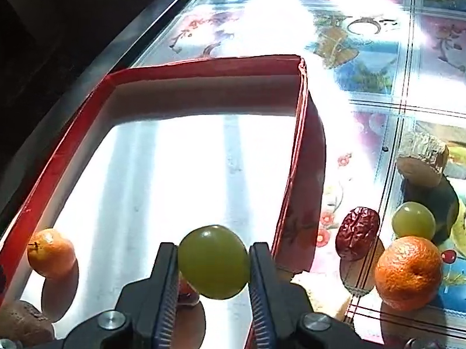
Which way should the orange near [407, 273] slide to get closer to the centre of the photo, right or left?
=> Left.
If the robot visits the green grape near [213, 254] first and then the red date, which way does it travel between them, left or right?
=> Right.
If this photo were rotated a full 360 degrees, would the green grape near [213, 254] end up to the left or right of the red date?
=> Left.
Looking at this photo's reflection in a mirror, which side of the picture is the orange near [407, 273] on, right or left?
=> Left.
